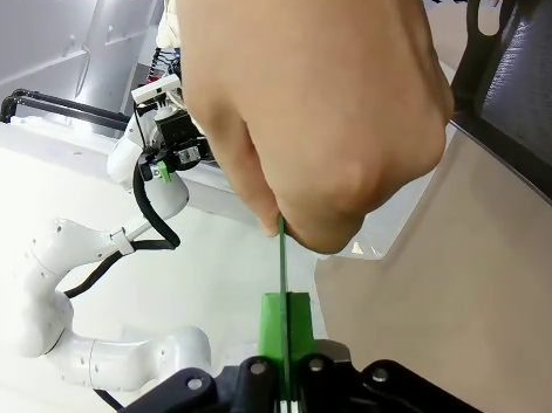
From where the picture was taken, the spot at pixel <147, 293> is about 2.0m away.
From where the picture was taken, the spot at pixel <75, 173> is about 1.7m away.
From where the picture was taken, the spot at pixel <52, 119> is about 2.1m away.
